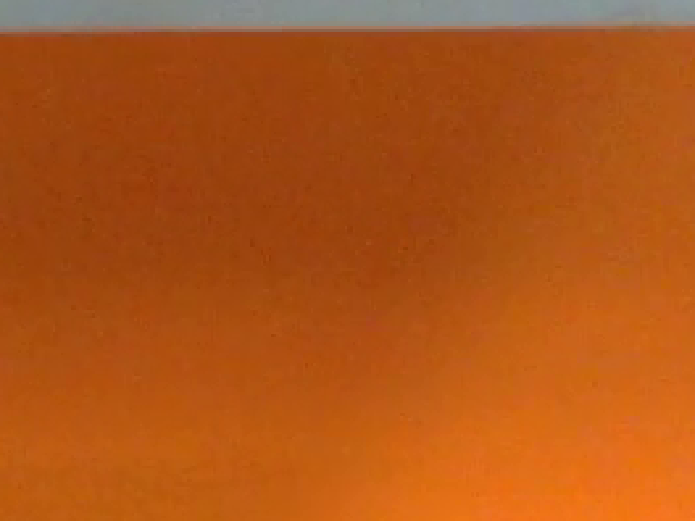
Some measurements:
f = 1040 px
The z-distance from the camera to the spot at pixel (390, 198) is 144 mm.
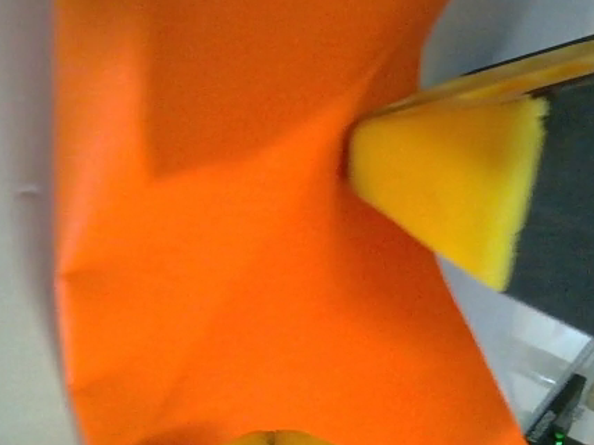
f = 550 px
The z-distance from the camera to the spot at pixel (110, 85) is 73 mm.
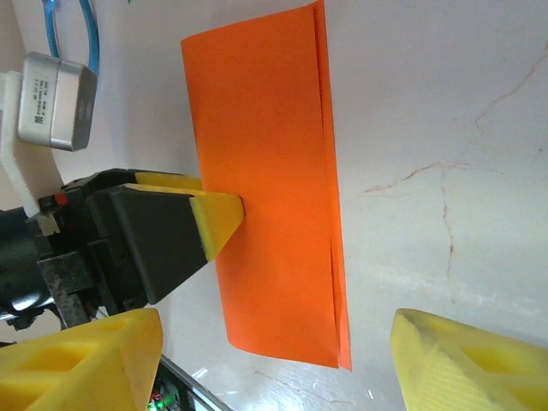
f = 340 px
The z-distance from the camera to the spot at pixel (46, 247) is 151 mm.
